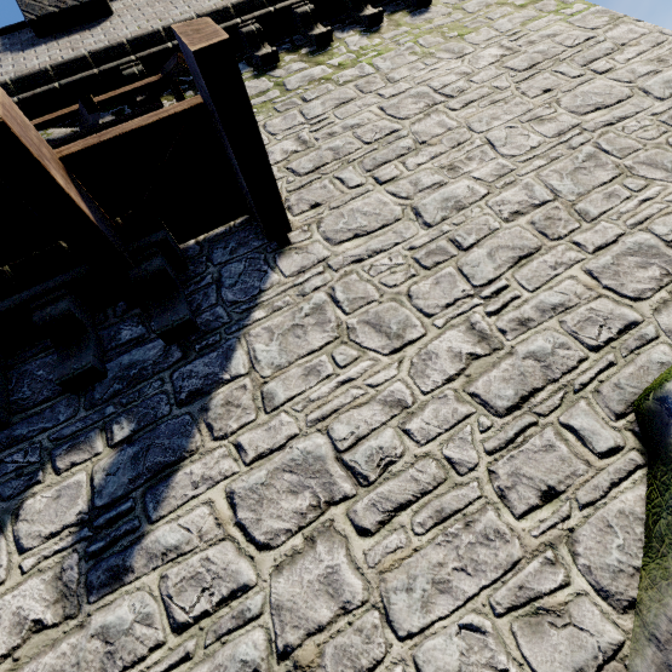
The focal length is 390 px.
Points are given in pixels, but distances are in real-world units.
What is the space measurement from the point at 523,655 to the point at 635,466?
138cm

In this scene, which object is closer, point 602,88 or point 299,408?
point 299,408

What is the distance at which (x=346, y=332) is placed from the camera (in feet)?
11.3

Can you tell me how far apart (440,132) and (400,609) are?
16.2 feet

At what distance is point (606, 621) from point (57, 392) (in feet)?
14.4

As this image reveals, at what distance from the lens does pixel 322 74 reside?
5975mm

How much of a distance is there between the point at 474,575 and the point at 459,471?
24.4 inches

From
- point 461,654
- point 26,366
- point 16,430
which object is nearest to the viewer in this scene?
point 461,654

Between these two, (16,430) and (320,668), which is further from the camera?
(16,430)

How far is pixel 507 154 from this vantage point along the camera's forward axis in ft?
14.4

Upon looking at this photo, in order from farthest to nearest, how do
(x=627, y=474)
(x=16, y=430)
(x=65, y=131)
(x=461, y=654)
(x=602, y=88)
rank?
1. (x=65, y=131)
2. (x=602, y=88)
3. (x=16, y=430)
4. (x=627, y=474)
5. (x=461, y=654)

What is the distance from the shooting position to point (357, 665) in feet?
7.32

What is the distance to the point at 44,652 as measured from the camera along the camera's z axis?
8.30 ft

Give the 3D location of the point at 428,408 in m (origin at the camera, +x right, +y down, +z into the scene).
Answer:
(0.71, 0.56, 2.96)

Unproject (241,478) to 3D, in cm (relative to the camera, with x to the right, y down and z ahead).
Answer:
(-69, 105, 290)

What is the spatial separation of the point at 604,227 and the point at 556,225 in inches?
17.2

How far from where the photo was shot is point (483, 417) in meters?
2.85

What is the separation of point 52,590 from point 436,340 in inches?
129

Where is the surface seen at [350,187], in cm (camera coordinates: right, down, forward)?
(18, -172, 447)

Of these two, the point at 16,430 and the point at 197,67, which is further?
the point at 16,430

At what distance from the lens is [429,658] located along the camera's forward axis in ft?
7.20

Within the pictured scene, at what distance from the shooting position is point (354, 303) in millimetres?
3590

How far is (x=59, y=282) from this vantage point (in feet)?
11.9
